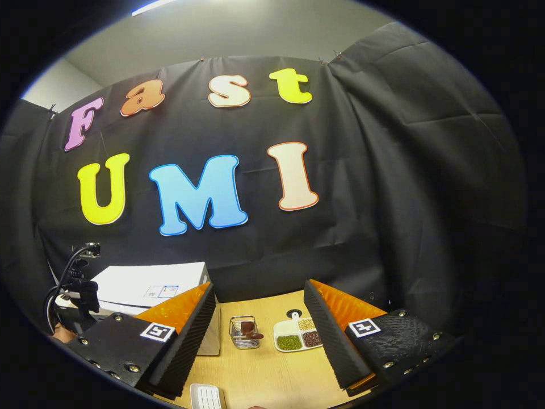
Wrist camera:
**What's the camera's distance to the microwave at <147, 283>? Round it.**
Along the camera's viewing axis, the microwave at <147, 283> is 37 centimetres out.

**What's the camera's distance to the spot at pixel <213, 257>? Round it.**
Along the camera's viewing axis, the spot at pixel <213, 257> is 63 centimetres out.

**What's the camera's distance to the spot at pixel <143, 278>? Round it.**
Along the camera's viewing axis, the spot at pixel <143, 278> is 40 centimetres out.

